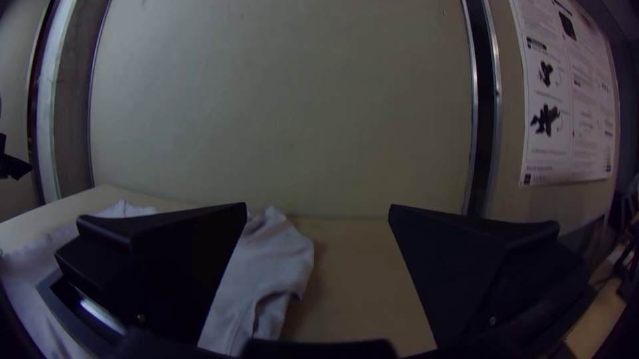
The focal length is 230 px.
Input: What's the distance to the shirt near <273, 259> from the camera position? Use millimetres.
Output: About 365 mm.
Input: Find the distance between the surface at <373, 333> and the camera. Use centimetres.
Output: Roughly 20.6 cm.
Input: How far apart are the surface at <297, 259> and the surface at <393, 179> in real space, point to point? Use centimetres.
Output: ~32.1 cm
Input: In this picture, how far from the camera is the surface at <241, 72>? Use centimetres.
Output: Somewhere near 57.1 cm.
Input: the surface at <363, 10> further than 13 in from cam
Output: Yes
